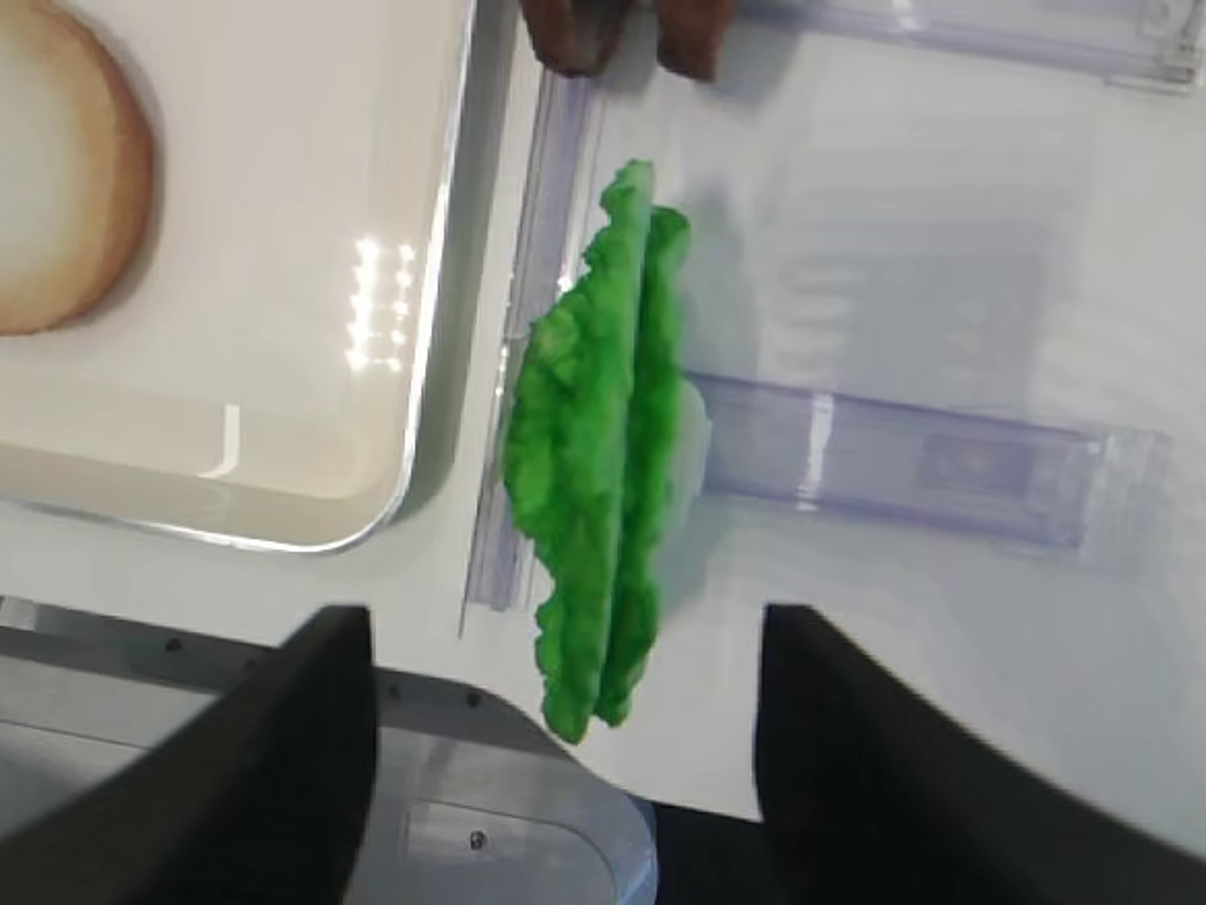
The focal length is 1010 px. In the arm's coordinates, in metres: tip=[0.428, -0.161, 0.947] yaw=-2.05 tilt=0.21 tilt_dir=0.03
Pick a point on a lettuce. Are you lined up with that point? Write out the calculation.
Lettuce: at (601, 465)
Where the gripper would land: (589, 570)
Gap right in the picture ≈ 0.002 m
Gap up in the picture ≈ 0.017 m
Picture right, in the arm's axes = (cos(yaw), sin(yaw)) = (cos(-2.05), sin(-2.05)) = (-0.461, -0.887)
Picture up, in the arm's axes = (-sin(yaw), cos(yaw)) = (0.887, -0.461)
Move = gap right × picture right + gap up × picture up = 0.002 × (-0.461, -0.887) + 0.017 × (0.887, -0.461) = (0.014, -0.010) m
Target = tip + move = (0.428, -0.161) + (0.014, -0.010) = (0.442, -0.171) m
Distance to move = √(0.014² + (-0.010)²) = 0.017 m
Lined up (within 0.02 m)? 0.017 < 0.02, so yes
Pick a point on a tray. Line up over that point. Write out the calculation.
Tray: at (314, 310)
Where the gripper would land: (589, 570)
Gap right in the picture ≈ -0.088 m
Gap up in the picture ≈ 0.034 m
Picture right, in the arm's axes = (cos(yaw), sin(yaw)) = (cos(-2.05), sin(-2.05)) = (-0.461, -0.887)
Picture up, in the arm's axes = (-sin(yaw), cos(yaw)) = (0.887, -0.461)
Move = gap right × picture right + gap up × picture up = -0.088 × (-0.461, -0.887) + 0.034 × (0.887, -0.461) = (0.071, 0.062) m
Target = tip + move = (0.428, -0.161) + (0.071, 0.062) = (0.499, -0.099) m
Distance to move = √(0.071² + 0.062²) = 0.094 m
Lined up already (within 0.02 m)? 0.094 ≥ 0.02, so no
